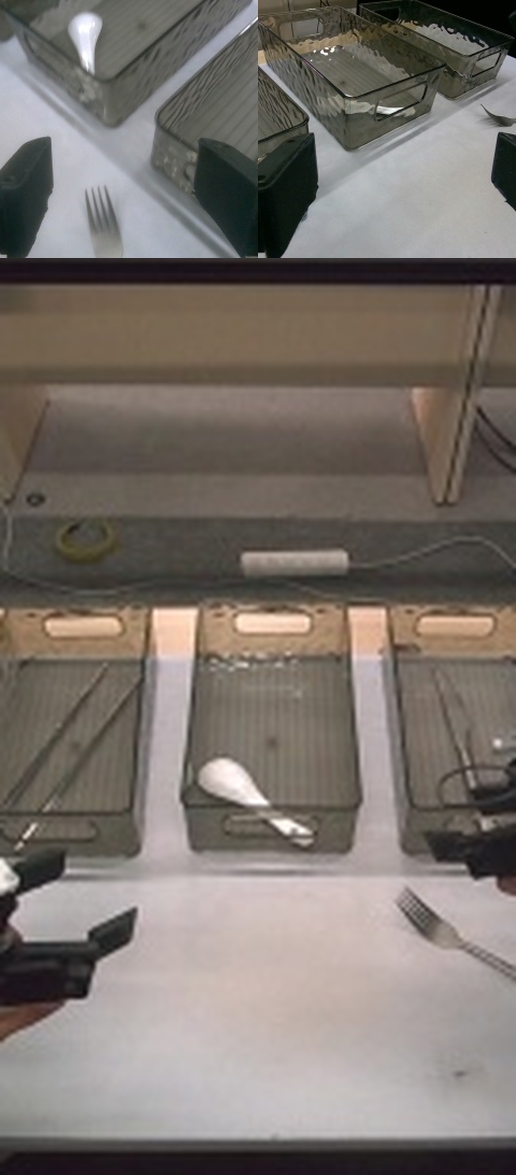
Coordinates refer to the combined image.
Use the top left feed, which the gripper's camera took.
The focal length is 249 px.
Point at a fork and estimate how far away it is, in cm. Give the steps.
Location: (105, 228)
Edge pixels: (91, 233), (119, 227)
Apparent span = √((119 - 91)² + (233 - 227)²) = 29 px
True span ≈ 2.4 cm
Depth = focal length · true span / apparent span = 249 · 2.4 / 29 = 20.6 cm
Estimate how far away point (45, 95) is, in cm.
27.8
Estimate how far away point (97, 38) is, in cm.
30.5
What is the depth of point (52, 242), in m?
0.210
